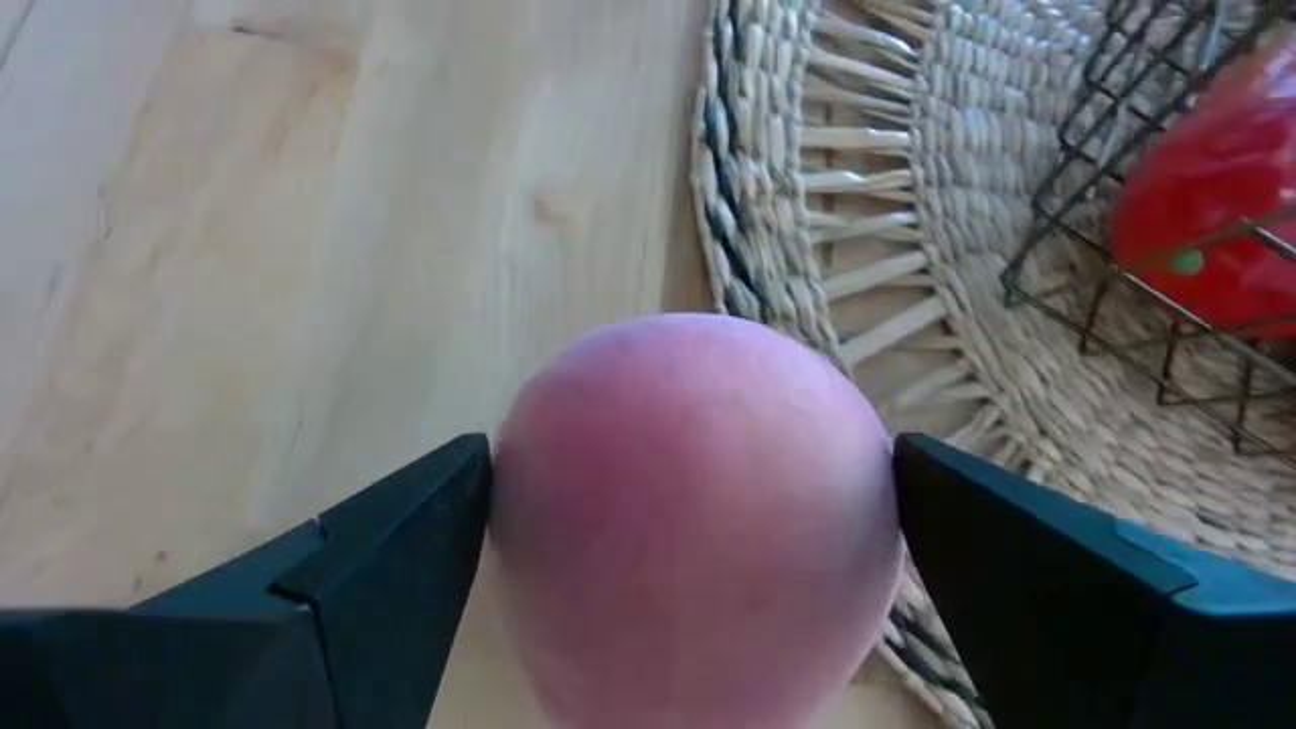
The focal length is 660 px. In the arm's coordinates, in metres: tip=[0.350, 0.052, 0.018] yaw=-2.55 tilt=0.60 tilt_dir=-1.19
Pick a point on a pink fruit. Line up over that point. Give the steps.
Pink fruit: at (689, 505)
Spot straight below the gripper: (711, 478)
Gap right in the picture ≈ -0.007 m
Gap up in the picture ≈ -0.005 m
Picture right, in the arm's axes = (cos(yaw), sin(yaw)) = (cos(-2.55), sin(-2.55)) = (-0.830, -0.558)
Picture up, in the arm's axes = (-sin(yaw), cos(yaw)) = (0.558, -0.830)
Move = gap right * picture right + gap up * picture up = -0.007 * (-0.830, -0.558) + (-0.005) * (0.558, -0.830) = (0.003, 0.008) m
Target = tip + move = (0.350, 0.052) + (0.003, 0.008) = (0.353, 0.060) m
Length of the move = sqrt(0.003^2 + 0.008^2) = 0.009 m
Already lined up (within 0.02 m)? 0.009 < 0.02, so yes
